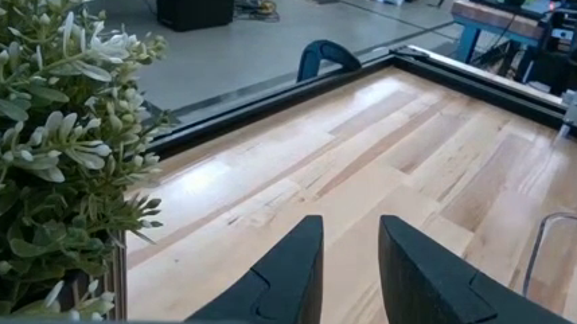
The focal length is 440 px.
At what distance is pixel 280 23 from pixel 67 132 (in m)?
4.12

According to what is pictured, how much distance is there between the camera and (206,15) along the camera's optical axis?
3476mm

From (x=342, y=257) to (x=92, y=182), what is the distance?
0.26m

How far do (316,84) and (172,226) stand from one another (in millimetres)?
347

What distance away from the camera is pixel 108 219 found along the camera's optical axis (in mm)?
130

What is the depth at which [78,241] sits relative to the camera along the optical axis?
0.12 metres

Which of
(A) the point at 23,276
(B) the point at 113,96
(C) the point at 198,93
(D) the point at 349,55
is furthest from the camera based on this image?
(C) the point at 198,93

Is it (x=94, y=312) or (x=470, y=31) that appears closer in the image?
(x=94, y=312)

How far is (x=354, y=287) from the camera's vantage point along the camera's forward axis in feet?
1.08

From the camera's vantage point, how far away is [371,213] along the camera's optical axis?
16.09 inches

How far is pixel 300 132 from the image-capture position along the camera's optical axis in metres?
0.52

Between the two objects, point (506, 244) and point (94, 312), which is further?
point (506, 244)

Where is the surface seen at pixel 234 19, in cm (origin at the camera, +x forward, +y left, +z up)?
(388.0, 47.0, 126.0)

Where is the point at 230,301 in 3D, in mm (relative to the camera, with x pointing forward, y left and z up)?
(64, 8, -20)

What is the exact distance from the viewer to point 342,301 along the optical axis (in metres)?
0.31

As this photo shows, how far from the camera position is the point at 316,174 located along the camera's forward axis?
451mm

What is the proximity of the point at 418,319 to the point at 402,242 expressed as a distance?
0.02m

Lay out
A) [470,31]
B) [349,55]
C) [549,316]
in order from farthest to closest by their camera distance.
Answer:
[470,31] > [349,55] > [549,316]

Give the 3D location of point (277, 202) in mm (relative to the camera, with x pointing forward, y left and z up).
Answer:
(402, 9, -37)

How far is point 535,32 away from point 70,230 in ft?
5.90

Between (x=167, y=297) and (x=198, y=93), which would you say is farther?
(x=198, y=93)

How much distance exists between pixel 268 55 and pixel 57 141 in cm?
326.8

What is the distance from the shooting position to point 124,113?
14.1cm
